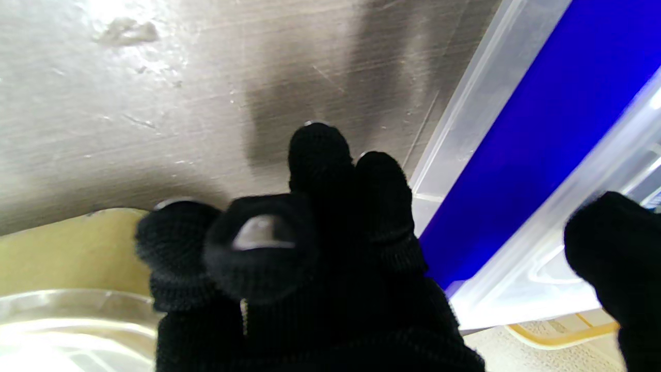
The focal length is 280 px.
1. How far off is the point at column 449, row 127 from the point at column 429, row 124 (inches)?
The distance is about 0.5 in.
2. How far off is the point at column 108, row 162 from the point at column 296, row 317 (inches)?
The distance is about 4.2 in.
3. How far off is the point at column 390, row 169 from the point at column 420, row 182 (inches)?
The distance is about 2.9 in.
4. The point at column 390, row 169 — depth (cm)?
10.0 cm.
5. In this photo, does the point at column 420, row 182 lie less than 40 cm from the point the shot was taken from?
Yes
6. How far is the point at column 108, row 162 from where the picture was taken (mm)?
The depth is 118 mm.
